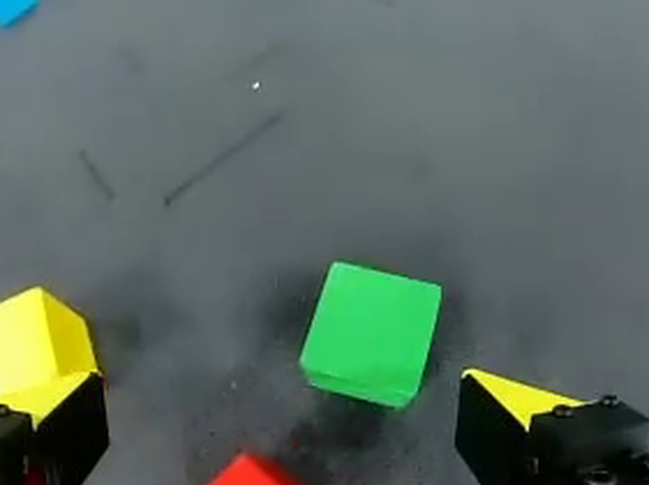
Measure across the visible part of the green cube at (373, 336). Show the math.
Actual size ≈ 2.9 cm
Endpoints: (313, 321), (429, 350)
Size in pixels = √((429 − 313)² + (350 − 321)²) = 120 px
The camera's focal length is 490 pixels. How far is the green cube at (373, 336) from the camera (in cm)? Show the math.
Depth = focal length × actual size ÷ size in pixels = 490 × 2.9 ÷ 120 = 11.8 cm
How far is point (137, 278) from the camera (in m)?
0.161
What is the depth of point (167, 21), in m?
0.233
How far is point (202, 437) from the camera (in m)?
0.131
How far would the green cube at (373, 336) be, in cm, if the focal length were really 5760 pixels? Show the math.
Depth = focal length × actual size ÷ size in pixels = 5760 × 2.9 ÷ 120 = 139.2 cm
